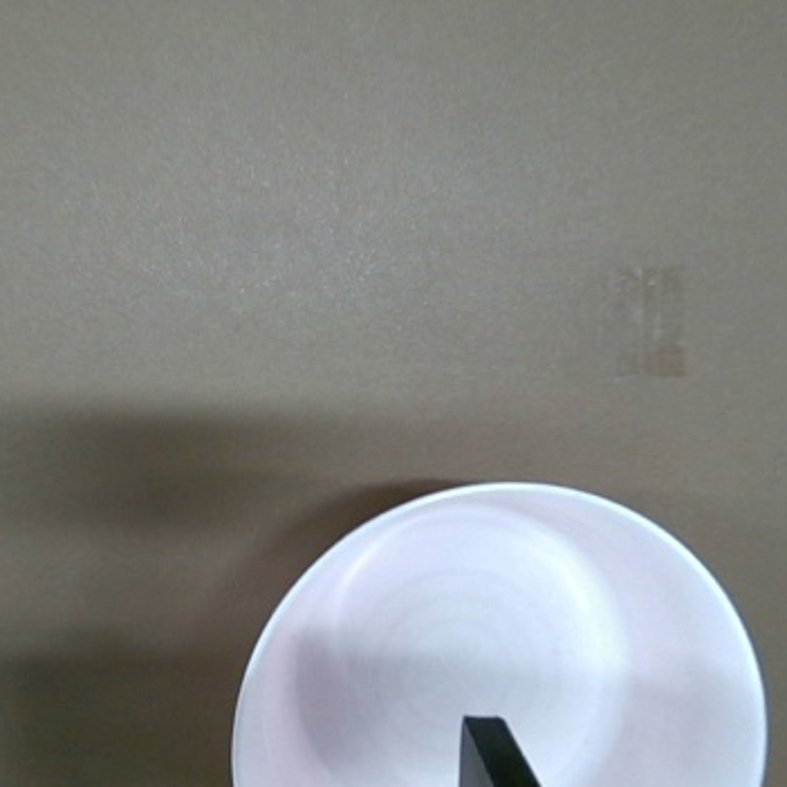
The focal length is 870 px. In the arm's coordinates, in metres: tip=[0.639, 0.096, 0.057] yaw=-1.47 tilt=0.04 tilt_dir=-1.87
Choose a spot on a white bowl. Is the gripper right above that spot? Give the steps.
White bowl: pixel (528, 604)
Spot straight below the gripper: (221, 619)
Offset right in the image ≈ 0.081 m
Offset up in the image ≈ 0.002 m
Image right, in the arm's axes = (cos(yaw), sin(yaw)) = (cos(-1.47), sin(-1.47)) = (0.101, -0.995)
Image up, in the arm's axes = (-sin(yaw), cos(yaw)) = (0.995, 0.101)
Move = offset right × image right + offset up × image up = 0.081 × (0.101, -0.995) + 0.002 × (0.995, 0.101) = (0.010, -0.080) m
New position = tip + move = (0.639, 0.096) + (0.010, -0.080) = (0.649, 0.016) m
Distance to move = √(0.010² + (-0.080)²) = 0.081 m
Lined up (within 0.02 m)? 0.081 ≥ 0.02, so no
